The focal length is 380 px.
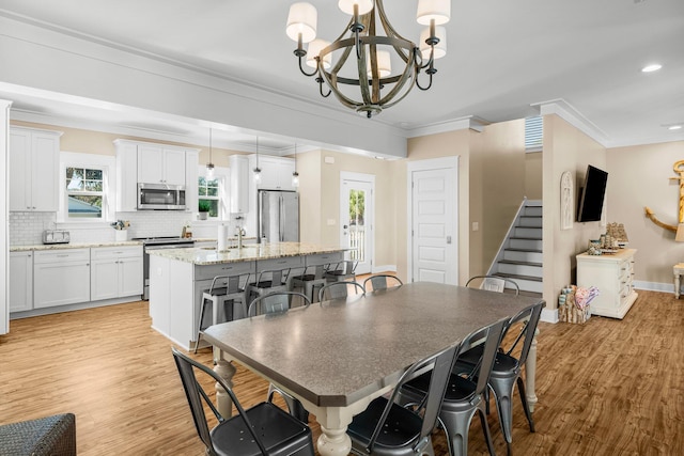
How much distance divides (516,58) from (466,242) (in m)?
2.72

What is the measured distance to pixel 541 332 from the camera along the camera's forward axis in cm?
439

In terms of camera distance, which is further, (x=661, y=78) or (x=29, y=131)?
(x=29, y=131)

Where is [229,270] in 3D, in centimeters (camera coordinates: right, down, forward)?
(-119, 45, 400)

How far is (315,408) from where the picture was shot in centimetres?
133

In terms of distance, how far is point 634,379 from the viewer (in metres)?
3.18

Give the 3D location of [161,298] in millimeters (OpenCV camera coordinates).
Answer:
(-2018, 791, 4266)

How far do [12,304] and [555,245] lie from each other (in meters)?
6.84

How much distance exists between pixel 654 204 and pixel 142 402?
321 inches

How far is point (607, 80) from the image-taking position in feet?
12.9

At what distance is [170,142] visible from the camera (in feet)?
21.5

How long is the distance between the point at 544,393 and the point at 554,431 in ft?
1.85

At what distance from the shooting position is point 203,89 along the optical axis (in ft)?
12.0

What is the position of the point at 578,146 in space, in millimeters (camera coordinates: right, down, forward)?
(3504, -1202, 5633)

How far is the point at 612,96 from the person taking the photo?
447cm

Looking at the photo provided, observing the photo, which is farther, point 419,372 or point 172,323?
point 172,323

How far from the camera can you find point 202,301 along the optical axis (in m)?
3.71

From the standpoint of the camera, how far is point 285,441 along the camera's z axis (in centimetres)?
149

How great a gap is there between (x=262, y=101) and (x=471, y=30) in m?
2.24

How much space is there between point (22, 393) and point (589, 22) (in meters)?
5.01

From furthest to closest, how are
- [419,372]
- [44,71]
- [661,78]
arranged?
[661,78]
[44,71]
[419,372]

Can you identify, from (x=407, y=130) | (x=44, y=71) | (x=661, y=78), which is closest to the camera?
(x=44, y=71)

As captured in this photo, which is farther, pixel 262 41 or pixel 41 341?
pixel 41 341
